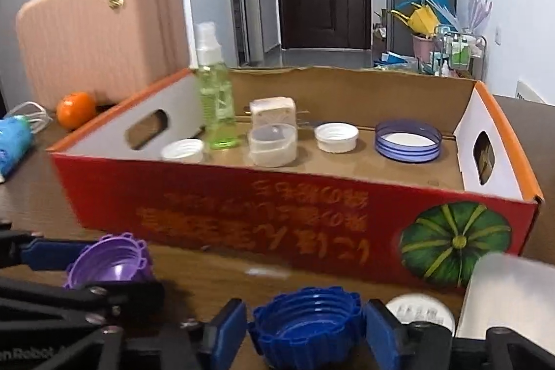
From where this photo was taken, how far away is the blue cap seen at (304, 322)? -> approx. 5.9 inches
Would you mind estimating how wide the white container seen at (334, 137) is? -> approx. 1.5 inches
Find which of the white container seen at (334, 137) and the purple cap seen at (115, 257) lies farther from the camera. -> the white container
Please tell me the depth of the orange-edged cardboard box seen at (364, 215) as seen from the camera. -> approx. 7.2 inches
